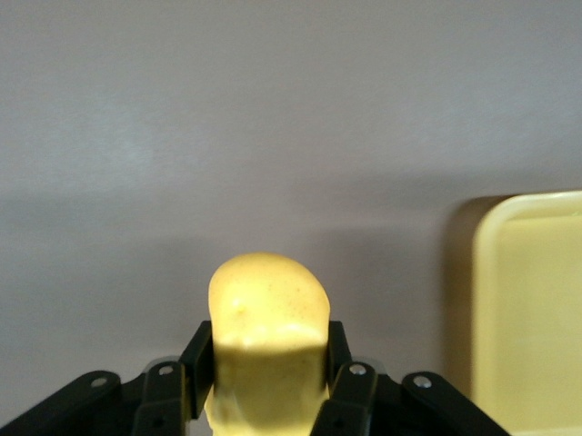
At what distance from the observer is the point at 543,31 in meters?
0.267

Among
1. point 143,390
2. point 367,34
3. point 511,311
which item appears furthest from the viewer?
point 511,311

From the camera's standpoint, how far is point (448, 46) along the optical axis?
0.269 meters

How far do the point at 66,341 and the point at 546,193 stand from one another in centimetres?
41.6

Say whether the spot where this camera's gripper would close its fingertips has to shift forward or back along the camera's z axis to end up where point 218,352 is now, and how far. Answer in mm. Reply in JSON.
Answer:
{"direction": "back", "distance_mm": 23}

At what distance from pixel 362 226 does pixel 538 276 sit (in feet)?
0.497

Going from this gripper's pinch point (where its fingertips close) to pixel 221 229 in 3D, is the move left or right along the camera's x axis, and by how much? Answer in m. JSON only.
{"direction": "left", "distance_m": 0.049}

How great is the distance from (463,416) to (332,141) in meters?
0.221

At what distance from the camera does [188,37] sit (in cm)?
27.1

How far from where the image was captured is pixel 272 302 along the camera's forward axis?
143mm

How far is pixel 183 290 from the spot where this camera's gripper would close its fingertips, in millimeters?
159

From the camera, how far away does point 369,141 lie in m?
0.280

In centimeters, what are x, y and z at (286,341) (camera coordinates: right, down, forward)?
(-0.3, 4.8, 13.9)

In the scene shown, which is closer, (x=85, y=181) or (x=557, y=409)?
(x=85, y=181)

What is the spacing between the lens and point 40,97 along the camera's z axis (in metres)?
0.279

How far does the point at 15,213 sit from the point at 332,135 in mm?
270

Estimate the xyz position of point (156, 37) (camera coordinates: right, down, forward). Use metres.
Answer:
(-0.106, -0.143, 0.271)

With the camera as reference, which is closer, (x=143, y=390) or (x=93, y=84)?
(x=143, y=390)

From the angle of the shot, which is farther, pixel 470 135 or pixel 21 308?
pixel 21 308

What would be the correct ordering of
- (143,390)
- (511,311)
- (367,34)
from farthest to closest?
(511,311) > (367,34) > (143,390)

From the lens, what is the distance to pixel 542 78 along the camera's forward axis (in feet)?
0.891

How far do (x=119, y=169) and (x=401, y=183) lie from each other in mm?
229

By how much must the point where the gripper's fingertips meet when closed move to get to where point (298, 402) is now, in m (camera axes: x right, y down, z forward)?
(0.012, 0.010, -0.024)

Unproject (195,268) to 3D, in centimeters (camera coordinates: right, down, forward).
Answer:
(-8.2, 3.9, 29.6)

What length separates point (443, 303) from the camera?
0.972 feet

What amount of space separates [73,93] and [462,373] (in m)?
0.400

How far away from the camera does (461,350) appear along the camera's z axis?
302mm
